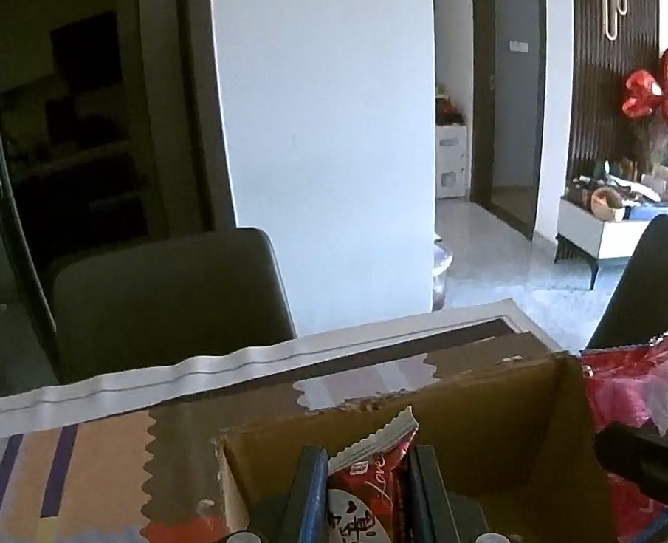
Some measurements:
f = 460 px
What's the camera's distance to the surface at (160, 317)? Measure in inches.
25.2 in.
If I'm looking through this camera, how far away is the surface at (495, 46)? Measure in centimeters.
297.4 cm.
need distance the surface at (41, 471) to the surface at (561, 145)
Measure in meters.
2.569 m.
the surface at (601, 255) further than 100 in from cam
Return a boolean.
False
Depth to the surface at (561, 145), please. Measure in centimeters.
221.1 cm.
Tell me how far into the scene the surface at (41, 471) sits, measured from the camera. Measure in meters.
0.383 m.
